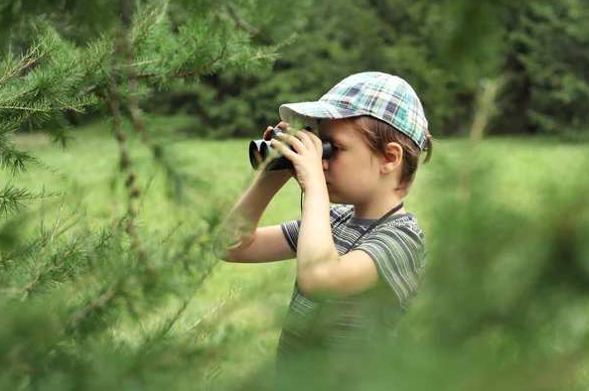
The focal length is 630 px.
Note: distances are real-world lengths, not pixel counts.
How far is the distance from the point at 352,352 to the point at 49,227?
1009 millimetres

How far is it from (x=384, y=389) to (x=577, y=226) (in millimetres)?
162

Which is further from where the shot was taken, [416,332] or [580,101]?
[580,101]

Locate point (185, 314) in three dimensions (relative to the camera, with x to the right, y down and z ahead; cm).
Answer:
(-45, 49, 260)

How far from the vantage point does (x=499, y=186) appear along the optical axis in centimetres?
45

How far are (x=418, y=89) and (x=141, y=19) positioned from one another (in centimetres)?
1334

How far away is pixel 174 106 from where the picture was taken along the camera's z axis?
14.6 m

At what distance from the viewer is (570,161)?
0.42 metres

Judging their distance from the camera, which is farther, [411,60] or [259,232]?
[411,60]

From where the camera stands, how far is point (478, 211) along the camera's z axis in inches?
15.9

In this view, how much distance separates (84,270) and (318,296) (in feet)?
2.19

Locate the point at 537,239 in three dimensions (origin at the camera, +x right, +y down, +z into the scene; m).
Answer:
(0.15, 0.03, 0.38)

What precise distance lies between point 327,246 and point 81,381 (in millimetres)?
702

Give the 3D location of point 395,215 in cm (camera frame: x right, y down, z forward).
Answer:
(22, 4, 138)

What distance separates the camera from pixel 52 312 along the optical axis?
20.7 inches

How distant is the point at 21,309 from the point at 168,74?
2.81 ft

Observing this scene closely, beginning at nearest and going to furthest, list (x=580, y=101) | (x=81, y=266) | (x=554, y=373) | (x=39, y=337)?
1. (x=554, y=373)
2. (x=39, y=337)
3. (x=81, y=266)
4. (x=580, y=101)

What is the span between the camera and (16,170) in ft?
3.92

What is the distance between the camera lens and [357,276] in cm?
119

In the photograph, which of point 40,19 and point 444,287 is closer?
point 444,287

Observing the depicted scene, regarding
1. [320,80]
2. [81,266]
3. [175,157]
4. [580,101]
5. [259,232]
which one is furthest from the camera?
[320,80]

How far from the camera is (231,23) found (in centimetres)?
111

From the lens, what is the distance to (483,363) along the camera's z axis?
0.33 meters
